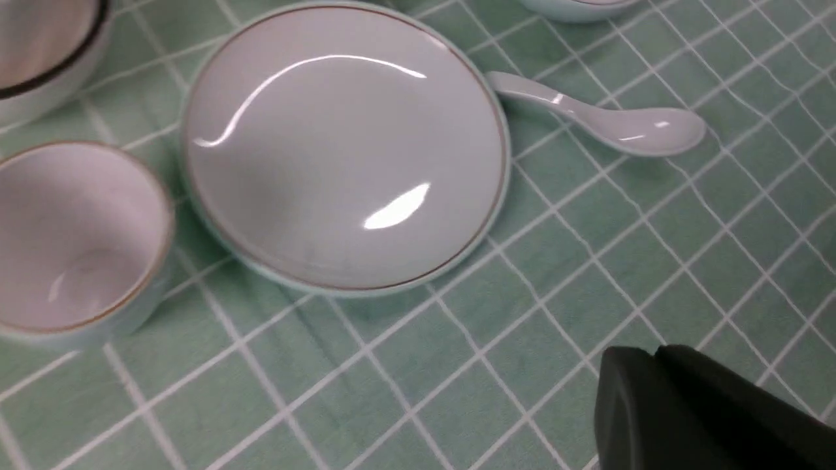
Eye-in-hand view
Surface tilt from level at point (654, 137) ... 36 deg
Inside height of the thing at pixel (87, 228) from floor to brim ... 6.9 centimeters
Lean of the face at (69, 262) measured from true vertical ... 86 deg
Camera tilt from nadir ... 27 deg
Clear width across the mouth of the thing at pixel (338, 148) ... 16.5 centimeters
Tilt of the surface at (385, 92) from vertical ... 86 deg
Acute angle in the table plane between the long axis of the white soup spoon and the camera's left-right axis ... 8 deg
